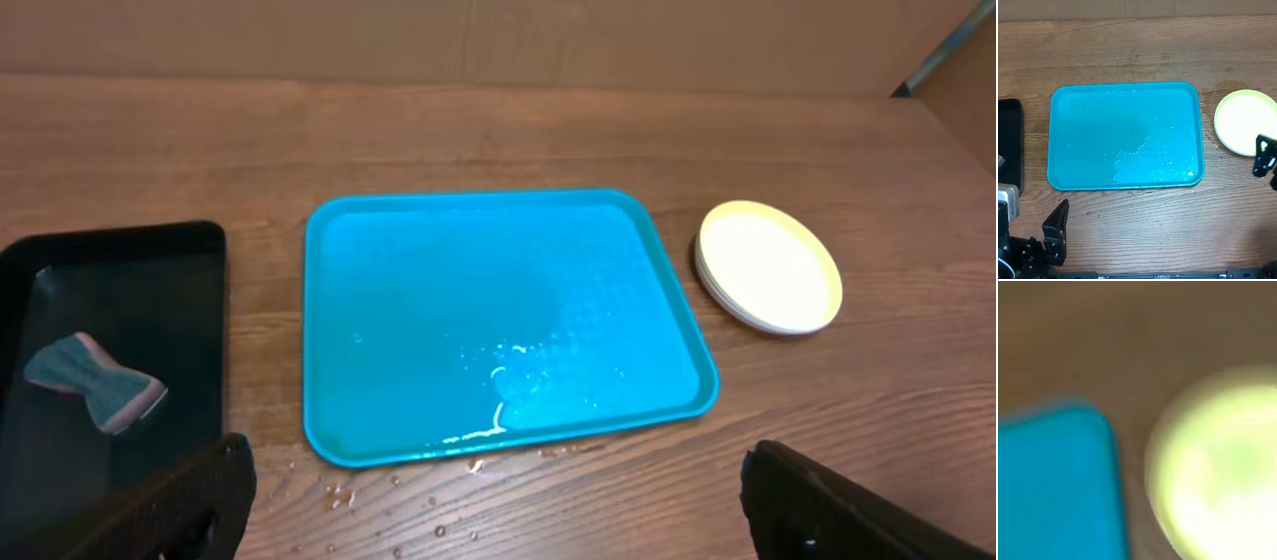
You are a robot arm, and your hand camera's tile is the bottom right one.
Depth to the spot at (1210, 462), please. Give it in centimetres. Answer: 45.6 centimeters
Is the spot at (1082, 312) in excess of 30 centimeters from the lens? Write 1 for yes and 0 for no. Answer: 1
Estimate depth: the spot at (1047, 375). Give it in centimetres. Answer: 59.6 centimeters
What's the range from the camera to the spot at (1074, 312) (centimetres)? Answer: 64.1 centimeters
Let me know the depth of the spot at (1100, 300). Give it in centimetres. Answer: 63.8 centimeters
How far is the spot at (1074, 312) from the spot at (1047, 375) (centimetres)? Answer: 9.9 centimeters
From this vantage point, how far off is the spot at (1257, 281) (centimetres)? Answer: 57.6 centimeters
